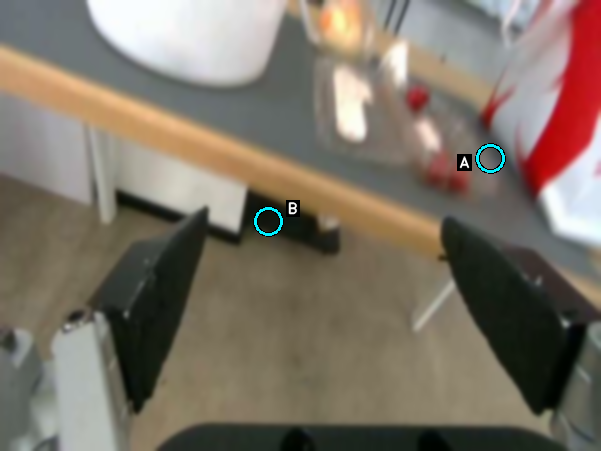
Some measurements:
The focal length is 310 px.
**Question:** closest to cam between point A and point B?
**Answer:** That would be point A.

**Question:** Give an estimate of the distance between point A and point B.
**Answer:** They're about 90.5 cm apart.

